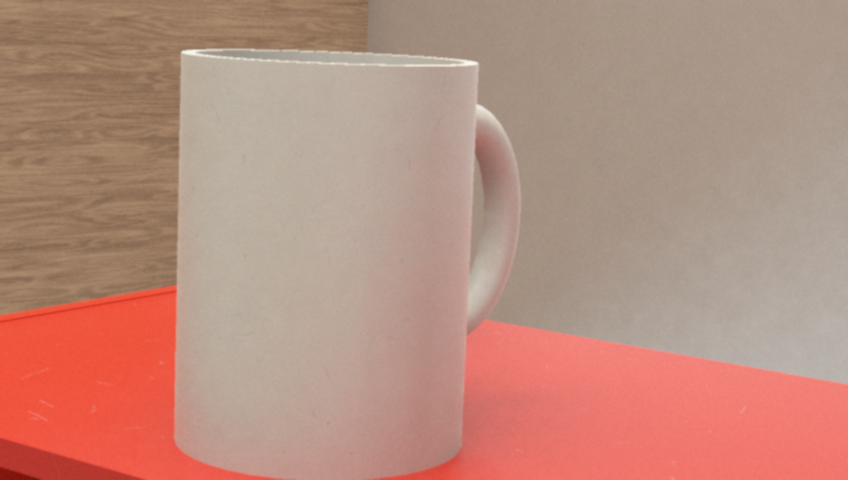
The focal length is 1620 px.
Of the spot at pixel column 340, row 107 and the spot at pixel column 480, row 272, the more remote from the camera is the spot at pixel column 480, row 272.
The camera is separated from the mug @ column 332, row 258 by 353 mm.
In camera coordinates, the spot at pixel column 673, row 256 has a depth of 3485 mm.
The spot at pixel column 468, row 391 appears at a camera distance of 448 mm.
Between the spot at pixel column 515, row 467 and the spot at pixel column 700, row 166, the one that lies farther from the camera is the spot at pixel column 700, row 166.
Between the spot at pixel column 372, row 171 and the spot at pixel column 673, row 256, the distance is 3180 mm.
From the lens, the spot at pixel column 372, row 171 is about 352 mm away.
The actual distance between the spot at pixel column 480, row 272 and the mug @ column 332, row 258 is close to 86 mm.
